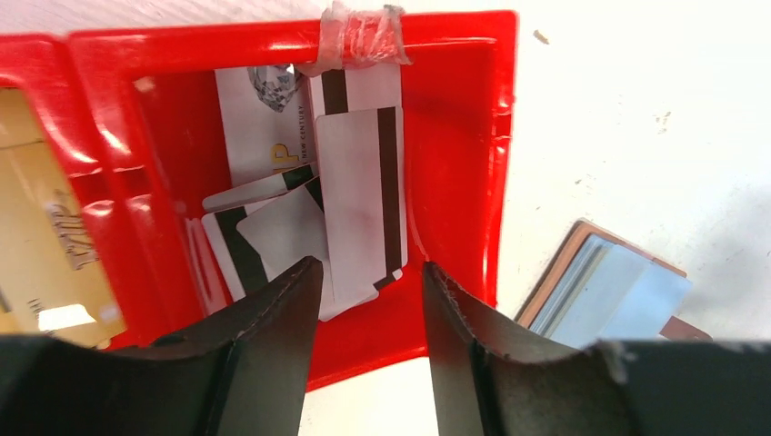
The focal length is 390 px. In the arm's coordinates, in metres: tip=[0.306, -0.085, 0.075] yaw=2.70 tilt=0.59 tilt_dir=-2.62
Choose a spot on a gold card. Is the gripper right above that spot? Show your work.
Gold card: at (57, 302)
Spot straight below the gripper: (344, 230)
Gap right in the image ≈ -0.117 m
Gap up in the image ≈ -0.017 m
Image right, in the arm's axes = (cos(yaw), sin(yaw)) = (cos(2.70), sin(2.70)) = (-0.904, 0.427)
Image up, in the arm's axes = (-sin(yaw), cos(yaw)) = (-0.427, -0.904)
Move = gap right · image right + gap up · image up = -0.117 · (-0.904, 0.427) + (-0.017) · (-0.427, -0.904) = (0.113, -0.035) m
Goal = tip + move = (0.306, -0.085) + (0.113, -0.035) = (0.419, -0.120) m
Length of the move = √(0.113² + (-0.035)²) = 0.118 m
Lined up (within 0.02 m)? 0.118 ≥ 0.02, so no
